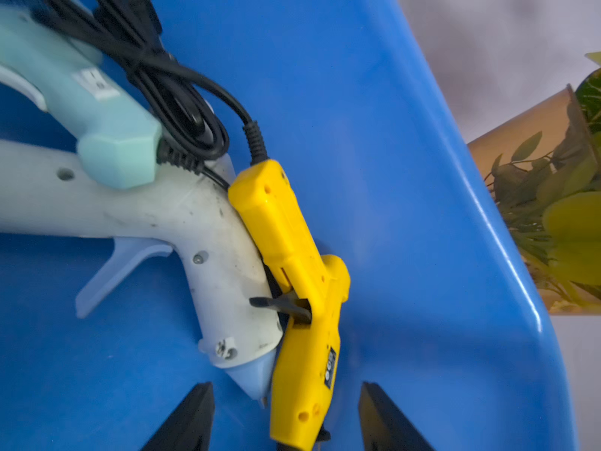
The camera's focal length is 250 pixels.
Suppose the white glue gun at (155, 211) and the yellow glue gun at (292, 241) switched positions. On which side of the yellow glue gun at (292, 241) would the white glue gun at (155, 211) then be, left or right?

right

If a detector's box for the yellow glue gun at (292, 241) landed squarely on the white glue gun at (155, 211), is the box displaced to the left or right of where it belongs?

left

